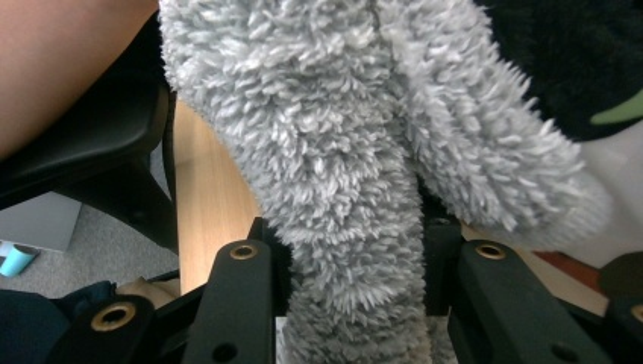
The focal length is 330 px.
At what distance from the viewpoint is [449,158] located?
0.232ft

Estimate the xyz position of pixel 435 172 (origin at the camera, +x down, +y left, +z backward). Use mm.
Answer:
(-2, -26, -75)

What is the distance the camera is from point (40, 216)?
1124mm

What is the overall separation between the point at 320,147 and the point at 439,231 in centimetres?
3.4

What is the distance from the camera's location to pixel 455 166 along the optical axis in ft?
0.233

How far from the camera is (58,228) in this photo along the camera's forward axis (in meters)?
1.176

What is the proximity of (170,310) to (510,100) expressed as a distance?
80 millimetres

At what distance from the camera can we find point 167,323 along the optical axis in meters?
0.064

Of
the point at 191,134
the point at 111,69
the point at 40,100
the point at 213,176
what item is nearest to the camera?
the point at 40,100

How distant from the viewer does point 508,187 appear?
0.228ft

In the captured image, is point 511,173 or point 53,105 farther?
point 53,105

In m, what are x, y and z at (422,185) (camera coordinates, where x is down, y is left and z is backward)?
(0.001, -0.025, -0.081)

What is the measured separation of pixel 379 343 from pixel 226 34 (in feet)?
0.247

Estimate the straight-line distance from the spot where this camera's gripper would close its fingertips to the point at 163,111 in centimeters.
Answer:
21.7

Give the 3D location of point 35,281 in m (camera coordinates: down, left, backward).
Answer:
(0.360, 1.028, -1.180)

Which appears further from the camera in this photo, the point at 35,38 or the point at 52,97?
the point at 52,97

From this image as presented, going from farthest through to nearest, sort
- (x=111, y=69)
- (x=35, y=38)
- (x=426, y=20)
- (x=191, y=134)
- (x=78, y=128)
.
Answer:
(x=191, y=134), (x=111, y=69), (x=78, y=128), (x=35, y=38), (x=426, y=20)

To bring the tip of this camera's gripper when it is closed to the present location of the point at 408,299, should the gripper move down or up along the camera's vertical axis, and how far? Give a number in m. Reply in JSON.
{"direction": "down", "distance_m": 0.021}

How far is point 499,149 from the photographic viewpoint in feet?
0.223

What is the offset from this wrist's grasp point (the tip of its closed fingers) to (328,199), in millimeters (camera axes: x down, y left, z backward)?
(-3, 7, 41)

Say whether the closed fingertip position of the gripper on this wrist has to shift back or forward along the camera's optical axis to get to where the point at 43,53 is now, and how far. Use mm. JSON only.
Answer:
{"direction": "forward", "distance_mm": 94}

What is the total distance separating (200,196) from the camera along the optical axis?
33.0cm

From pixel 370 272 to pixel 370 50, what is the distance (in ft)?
0.155

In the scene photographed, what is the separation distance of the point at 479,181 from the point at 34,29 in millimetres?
261

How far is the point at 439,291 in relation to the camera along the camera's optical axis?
0.259 feet

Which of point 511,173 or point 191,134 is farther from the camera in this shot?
point 191,134

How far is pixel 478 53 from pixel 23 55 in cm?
26.1
